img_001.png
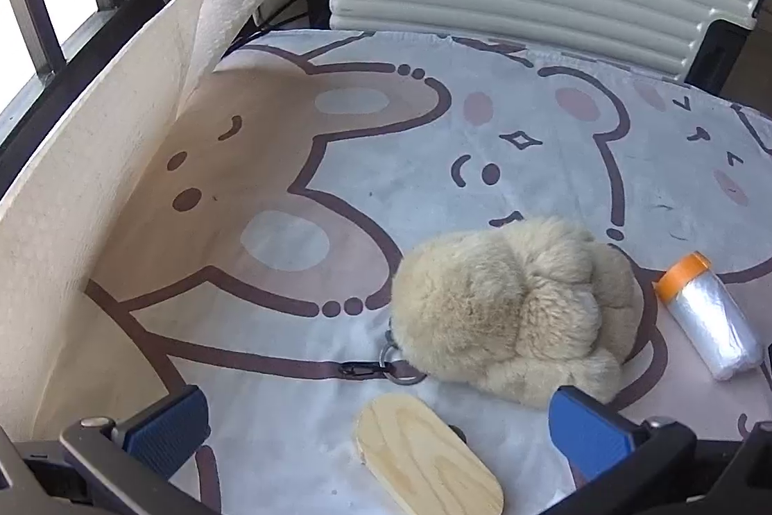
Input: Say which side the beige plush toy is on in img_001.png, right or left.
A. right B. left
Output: A
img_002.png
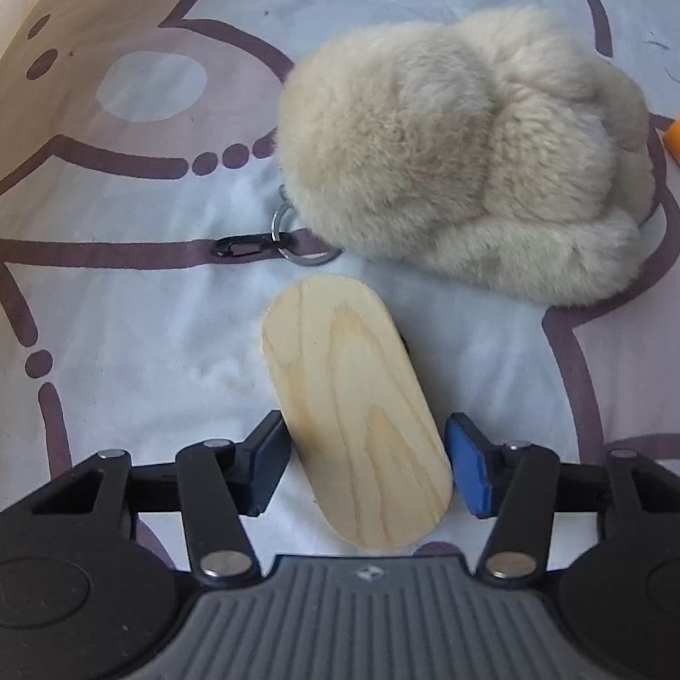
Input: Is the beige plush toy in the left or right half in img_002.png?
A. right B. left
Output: A
